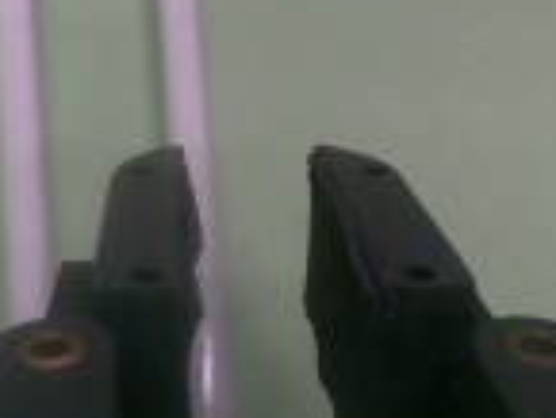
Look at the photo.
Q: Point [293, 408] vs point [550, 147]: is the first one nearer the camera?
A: Yes.
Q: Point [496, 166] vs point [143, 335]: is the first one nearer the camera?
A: No.
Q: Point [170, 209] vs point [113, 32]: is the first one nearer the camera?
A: Yes.
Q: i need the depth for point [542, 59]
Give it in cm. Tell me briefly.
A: That's 16.2 cm.
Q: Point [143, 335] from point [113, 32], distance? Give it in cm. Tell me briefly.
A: The distance is about 8.0 cm.
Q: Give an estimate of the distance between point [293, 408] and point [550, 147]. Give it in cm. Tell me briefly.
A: roughly 6.9 cm
